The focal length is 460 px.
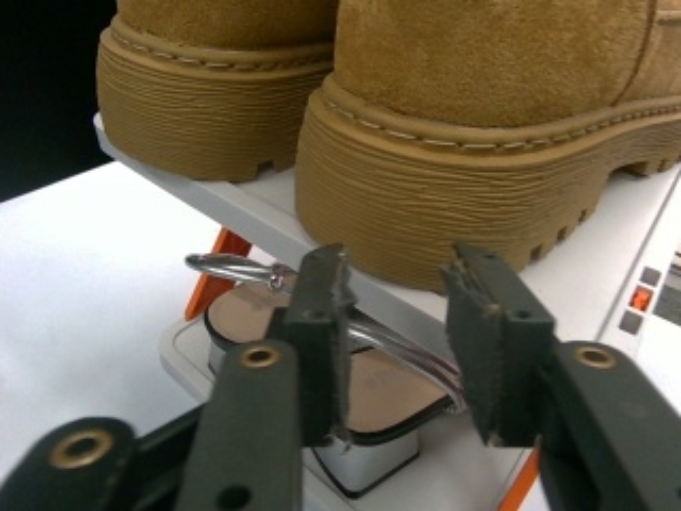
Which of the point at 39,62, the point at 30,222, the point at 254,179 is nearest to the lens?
the point at 254,179

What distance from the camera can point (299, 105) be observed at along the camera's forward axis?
17.8 centimetres

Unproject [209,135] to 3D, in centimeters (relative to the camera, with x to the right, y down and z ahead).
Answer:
(-4.6, -4.2, 16.4)

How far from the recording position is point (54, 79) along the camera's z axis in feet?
2.878

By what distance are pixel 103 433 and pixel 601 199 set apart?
18.8 centimetres

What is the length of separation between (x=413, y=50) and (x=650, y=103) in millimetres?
105

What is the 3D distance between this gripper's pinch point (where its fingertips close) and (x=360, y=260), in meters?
0.024

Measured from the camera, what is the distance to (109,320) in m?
0.347

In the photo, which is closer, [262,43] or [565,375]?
[565,375]

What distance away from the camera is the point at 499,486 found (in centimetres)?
25.1

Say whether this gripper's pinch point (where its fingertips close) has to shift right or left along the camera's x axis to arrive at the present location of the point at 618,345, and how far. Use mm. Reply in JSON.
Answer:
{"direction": "right", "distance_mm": 57}

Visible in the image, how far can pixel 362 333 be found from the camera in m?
0.221

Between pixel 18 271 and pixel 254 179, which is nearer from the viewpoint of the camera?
pixel 254 179

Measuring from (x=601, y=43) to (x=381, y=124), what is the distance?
6.0cm

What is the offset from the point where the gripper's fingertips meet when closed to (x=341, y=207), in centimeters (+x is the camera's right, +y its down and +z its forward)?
(-1.3, -2.0, 2.0)

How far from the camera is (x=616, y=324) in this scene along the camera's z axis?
12.3 centimetres

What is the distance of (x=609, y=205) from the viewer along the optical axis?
0.177 meters

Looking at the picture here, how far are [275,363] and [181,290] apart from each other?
327 millimetres

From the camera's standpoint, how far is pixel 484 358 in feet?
0.260

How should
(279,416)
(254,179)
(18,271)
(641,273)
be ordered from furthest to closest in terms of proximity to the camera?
1. (18,271)
2. (254,179)
3. (641,273)
4. (279,416)

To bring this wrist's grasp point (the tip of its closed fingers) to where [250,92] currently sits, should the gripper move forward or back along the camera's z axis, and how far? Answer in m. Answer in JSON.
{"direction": "forward", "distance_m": 0.050}

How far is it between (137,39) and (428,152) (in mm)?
110

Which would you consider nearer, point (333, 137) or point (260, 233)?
point (333, 137)

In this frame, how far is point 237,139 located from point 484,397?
12.7 cm

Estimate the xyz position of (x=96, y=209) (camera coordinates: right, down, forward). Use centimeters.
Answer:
(-23.6, -4.5, 45.8)

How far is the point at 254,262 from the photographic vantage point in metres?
0.258

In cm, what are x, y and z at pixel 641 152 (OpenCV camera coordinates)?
(11.9, -4.1, 17.7)
